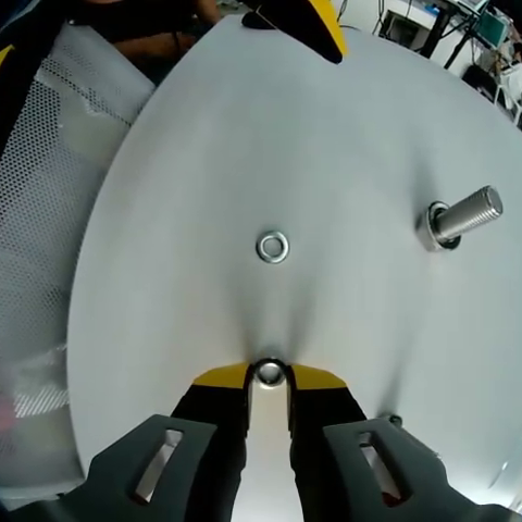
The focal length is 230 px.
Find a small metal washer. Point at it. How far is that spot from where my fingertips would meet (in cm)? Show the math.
Where the fingertips would meet: pixel (266, 370), depth ≈ 12.5 cm
Small metal washer: pixel (271, 236), depth ≈ 13.5 cm
Ahead = object depth - fingertip depth = 13.5 - 12.5 = 1.0 cm
Right of the fingertips ≈ 0.3 cm
Down from the fingertips ≈ -7.9 cm
Straight-line distance = √(ahead² + right² + down²) = √(1.0² + 0.3² + (-7.9)²) = 8.0 cm
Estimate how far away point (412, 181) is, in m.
0.143
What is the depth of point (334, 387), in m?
0.079
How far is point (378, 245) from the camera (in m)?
0.134
